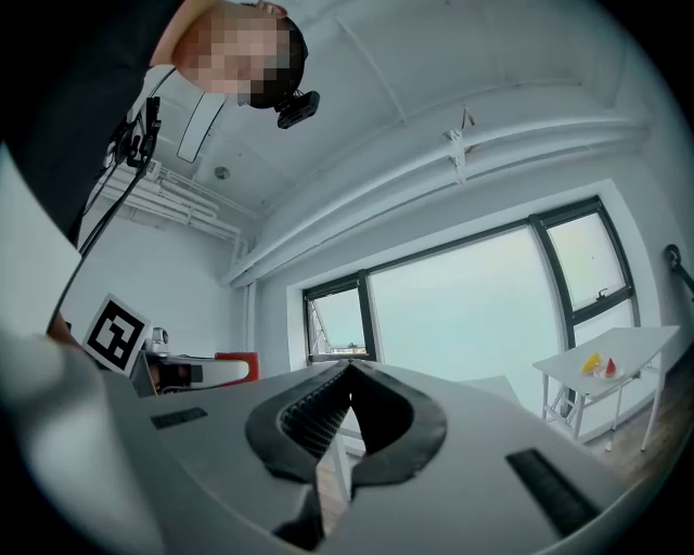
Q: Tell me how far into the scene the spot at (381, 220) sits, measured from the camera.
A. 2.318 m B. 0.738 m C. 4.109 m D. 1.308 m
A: D
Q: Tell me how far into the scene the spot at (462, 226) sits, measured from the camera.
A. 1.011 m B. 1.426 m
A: A
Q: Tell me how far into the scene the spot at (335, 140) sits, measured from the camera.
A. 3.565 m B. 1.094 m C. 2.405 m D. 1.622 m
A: D
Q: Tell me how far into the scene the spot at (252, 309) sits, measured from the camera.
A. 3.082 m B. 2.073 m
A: B
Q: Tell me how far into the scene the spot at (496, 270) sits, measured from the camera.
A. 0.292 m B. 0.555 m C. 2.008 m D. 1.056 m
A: D
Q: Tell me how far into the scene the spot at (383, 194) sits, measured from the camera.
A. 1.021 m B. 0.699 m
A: A
